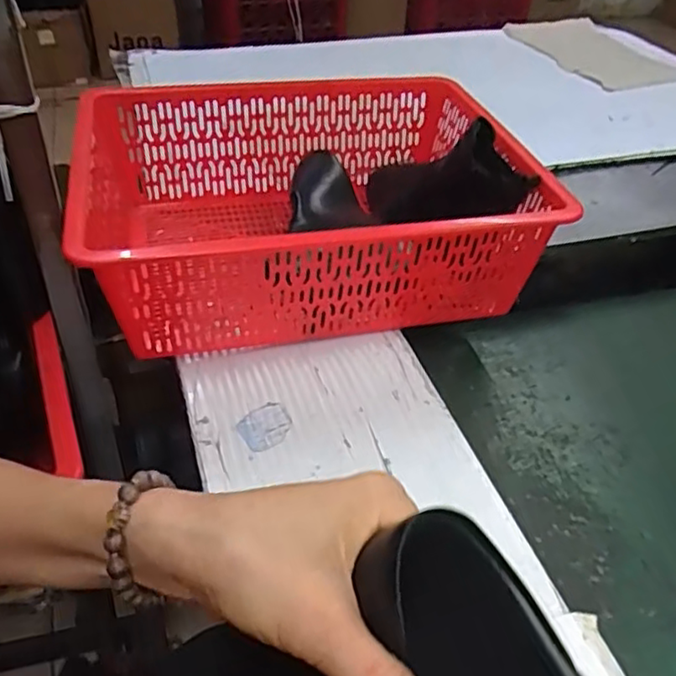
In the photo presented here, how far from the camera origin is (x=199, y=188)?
872mm

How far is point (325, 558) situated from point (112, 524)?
87mm

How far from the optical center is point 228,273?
22.39 inches

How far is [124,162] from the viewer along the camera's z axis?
2.754 feet

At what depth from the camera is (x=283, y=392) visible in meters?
0.635

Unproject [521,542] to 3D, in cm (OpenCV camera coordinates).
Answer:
(14.5, 16.2, 51.9)

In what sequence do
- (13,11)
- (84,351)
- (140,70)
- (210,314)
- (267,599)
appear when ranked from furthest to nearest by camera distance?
1. (140,70)
2. (84,351)
3. (210,314)
4. (13,11)
5. (267,599)

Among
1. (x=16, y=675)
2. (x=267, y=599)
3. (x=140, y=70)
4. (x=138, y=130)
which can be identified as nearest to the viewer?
(x=267, y=599)

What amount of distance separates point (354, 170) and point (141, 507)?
722mm

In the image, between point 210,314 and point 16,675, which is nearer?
point 210,314

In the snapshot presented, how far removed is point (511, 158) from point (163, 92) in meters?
0.421

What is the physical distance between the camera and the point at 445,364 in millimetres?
730

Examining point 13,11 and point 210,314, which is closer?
point 13,11

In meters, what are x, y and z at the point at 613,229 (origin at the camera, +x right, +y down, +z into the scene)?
(0.383, -0.151, 0.913)

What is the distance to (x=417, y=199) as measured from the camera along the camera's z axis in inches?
30.15

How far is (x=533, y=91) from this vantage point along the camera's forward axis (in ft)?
3.941

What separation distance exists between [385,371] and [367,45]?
98.4 centimetres

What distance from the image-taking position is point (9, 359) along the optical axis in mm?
699

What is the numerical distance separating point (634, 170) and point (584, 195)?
0.415ft

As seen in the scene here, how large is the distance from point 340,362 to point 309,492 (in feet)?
1.305

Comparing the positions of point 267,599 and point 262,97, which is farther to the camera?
point 262,97

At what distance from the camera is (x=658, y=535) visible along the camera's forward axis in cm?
57.6

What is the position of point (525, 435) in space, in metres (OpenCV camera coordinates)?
(0.187, 0.097, 0.655)
